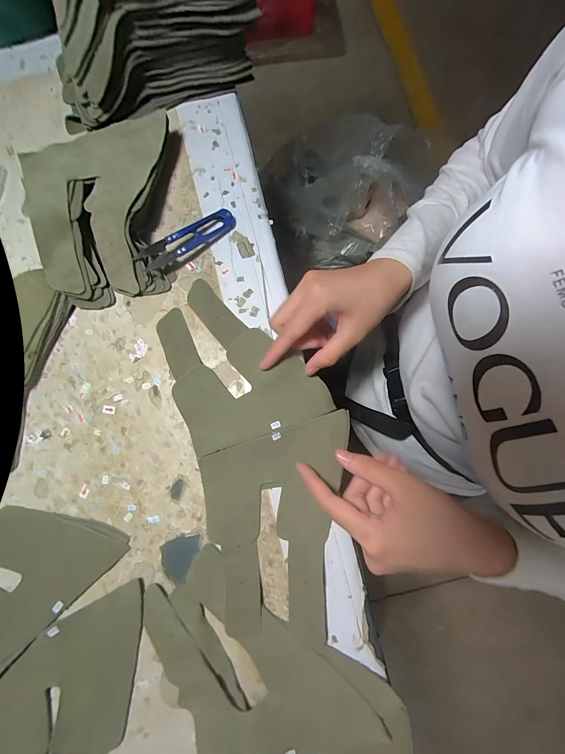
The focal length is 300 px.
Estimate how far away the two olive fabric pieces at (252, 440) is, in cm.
26.9
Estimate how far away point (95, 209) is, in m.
0.27
